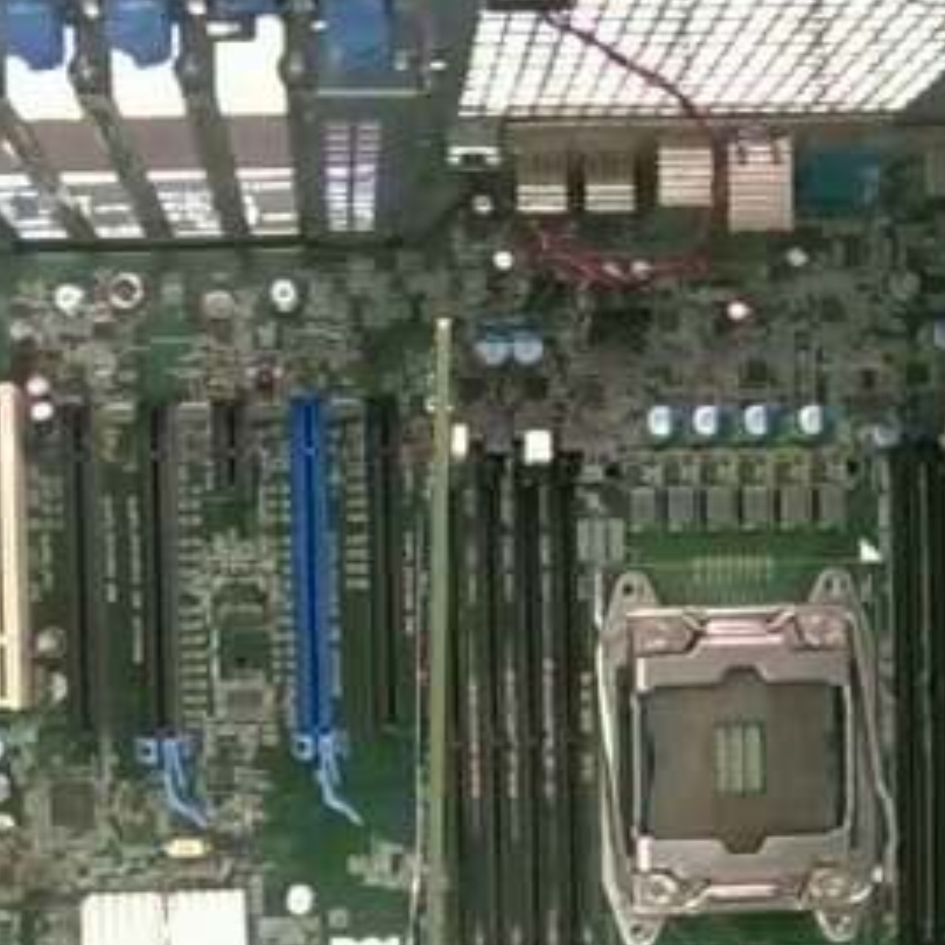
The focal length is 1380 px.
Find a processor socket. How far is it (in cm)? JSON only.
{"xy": [743, 785], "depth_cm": 37.8}
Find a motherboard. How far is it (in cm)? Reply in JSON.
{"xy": [579, 806], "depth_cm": 37.8}
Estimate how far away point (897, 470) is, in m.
0.377
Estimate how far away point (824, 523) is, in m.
0.377
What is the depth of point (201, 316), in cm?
37.6
